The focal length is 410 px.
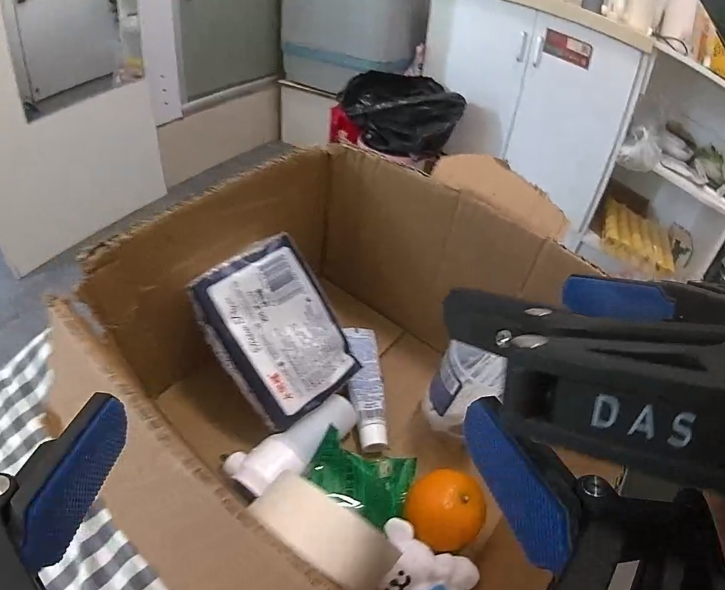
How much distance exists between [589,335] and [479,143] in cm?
134.4

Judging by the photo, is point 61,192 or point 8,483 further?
point 61,192

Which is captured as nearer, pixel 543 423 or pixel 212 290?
pixel 543 423

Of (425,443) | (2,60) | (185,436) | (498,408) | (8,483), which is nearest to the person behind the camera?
(8,483)

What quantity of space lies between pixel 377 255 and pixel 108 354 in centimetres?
23.5

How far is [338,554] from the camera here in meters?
0.155

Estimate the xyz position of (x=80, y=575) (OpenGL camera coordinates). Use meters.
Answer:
(-0.150, -0.164, -0.152)

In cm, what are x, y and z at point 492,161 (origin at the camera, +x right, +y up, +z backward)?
(9.9, 9.7, -28.6)

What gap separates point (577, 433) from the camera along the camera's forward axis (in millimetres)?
70

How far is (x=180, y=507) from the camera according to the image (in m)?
0.135

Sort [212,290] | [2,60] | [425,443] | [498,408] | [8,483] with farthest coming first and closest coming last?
[2,60], [425,443], [212,290], [498,408], [8,483]

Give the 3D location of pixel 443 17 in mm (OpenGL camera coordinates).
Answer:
(292, 857, -1073)

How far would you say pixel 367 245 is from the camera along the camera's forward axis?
356mm

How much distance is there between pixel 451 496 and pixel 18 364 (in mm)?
316

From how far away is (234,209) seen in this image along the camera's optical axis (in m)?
0.271

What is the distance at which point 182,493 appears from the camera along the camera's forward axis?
0.132 m

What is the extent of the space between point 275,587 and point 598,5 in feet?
5.253

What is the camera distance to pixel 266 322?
0.267 meters

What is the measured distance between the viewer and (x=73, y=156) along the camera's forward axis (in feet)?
2.958

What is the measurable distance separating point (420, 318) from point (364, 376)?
7.4 centimetres

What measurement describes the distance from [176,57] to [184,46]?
5.0cm

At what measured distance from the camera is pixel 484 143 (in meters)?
1.264

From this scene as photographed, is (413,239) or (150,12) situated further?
(150,12)
